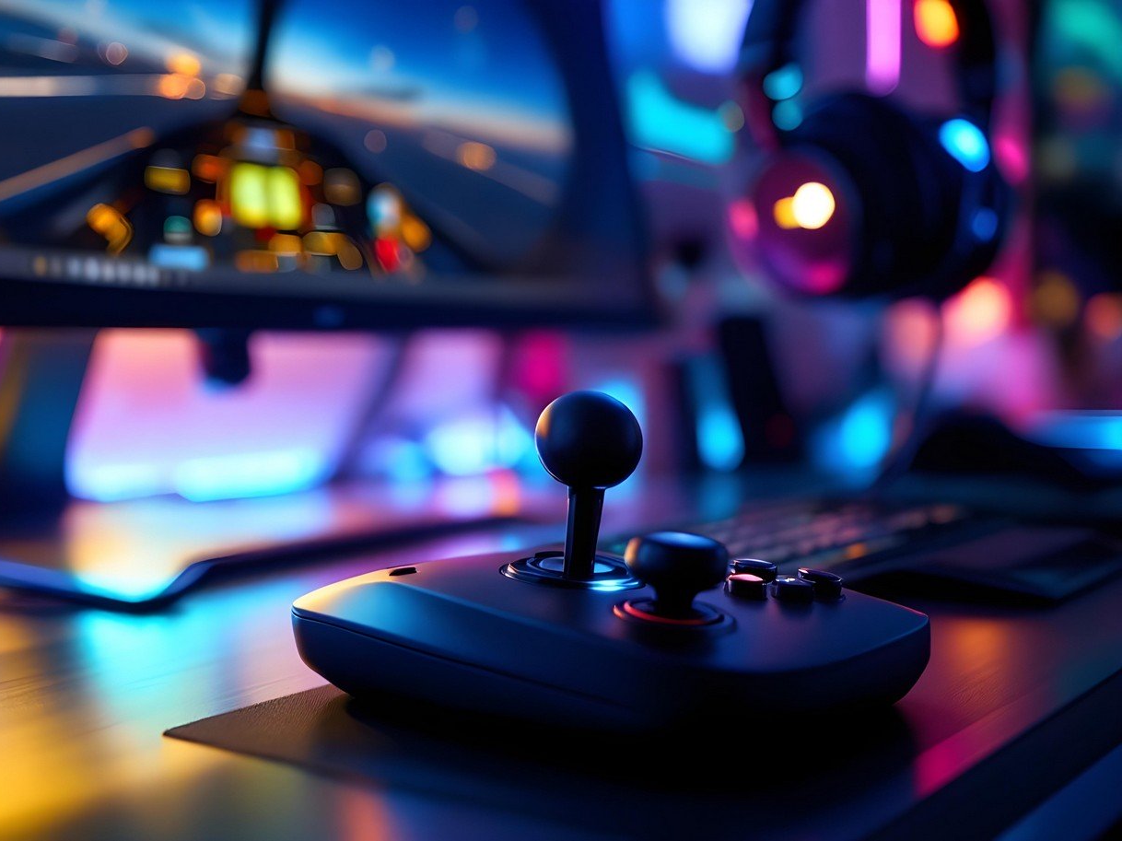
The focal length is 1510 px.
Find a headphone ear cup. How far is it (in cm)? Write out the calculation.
Location: (888, 191)
Edge pixels: (851, 93), (927, 291)
Size in pixels = sqrt((927 - 851)^2 + (291 - 93)^2) = 212 px
Real size ≈ 10.9 cm
Depth = focal length * real size / size in pixels = 1510 * 10.9 / 212 = 77.6 cm
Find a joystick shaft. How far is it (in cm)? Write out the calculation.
Location: (588, 465)
Edge pixels: (580, 579), (590, 392)
Size in pixels = sqrt((590 - 580)^2 + (579 - 392)^2) = 187 px
Real size ≈ 5.8 cm
Depth = focal length * real size / size in pixels = 1510 * 5.8 / 187 = 46.8 cm
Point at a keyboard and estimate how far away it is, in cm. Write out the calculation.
Location: (834, 530)
Edge pixels: (606, 547), (996, 524)
Size in pixels = sqrt((996 - 606)^2 + (547 - 524)^2) = 391 px
Real size ≈ 16.9 cm
Depth = focal length * real size / size in pixels = 1510 * 16.9 / 391 = 65.3 cm
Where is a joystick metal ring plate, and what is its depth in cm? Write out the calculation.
Location: (556, 578)
Edge pixels: (502, 566), (640, 581)
Size in pixels = sqrt((640 - 502)^2 + (581 - 566)^2) = 139 px
Real size ≈ 4.4 cm
Depth = focal length * real size / size in pixels = 1510 * 4.4 / 139 = 47.8 cm
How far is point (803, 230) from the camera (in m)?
0.814
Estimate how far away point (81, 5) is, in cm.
68.0
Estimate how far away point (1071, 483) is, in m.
0.794
